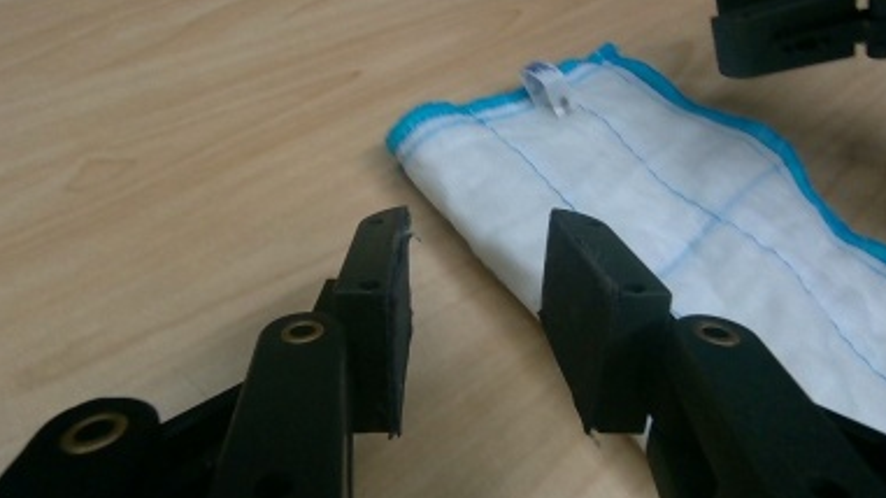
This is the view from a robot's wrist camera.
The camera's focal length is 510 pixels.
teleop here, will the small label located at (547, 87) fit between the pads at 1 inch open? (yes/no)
Yes
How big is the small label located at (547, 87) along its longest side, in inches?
0.9 inches
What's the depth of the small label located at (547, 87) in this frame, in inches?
7.6 inches
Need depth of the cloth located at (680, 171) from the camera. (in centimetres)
19.2 centimetres
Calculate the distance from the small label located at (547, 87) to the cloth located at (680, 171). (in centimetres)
6.0 centimetres
